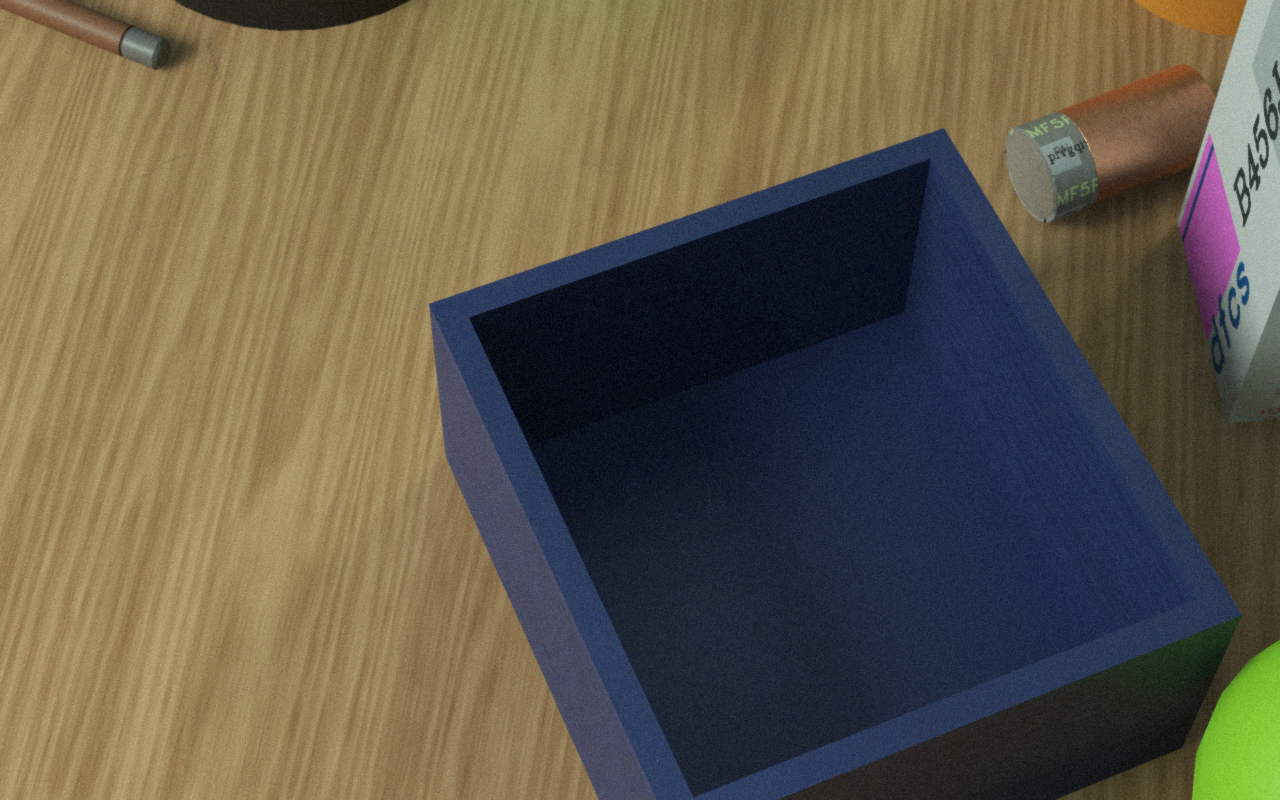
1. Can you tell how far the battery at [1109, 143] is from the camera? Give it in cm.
65.1
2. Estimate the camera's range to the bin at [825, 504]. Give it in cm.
62.0
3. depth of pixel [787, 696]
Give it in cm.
59.3
